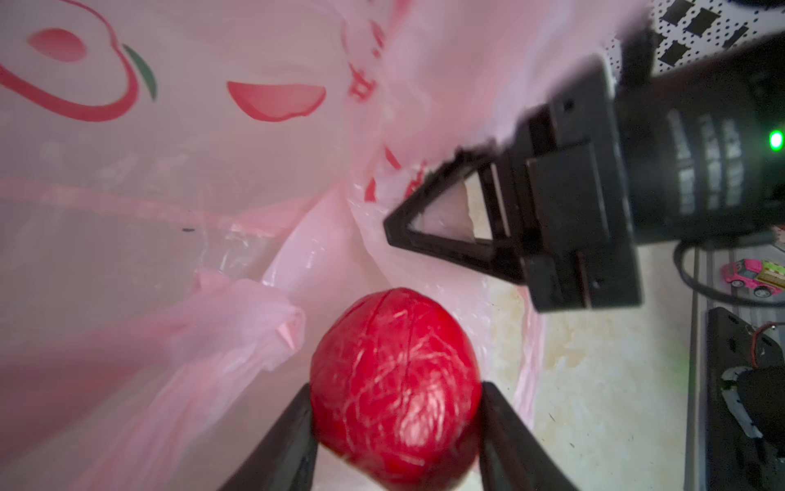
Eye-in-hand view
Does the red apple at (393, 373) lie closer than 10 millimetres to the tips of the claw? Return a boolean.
False
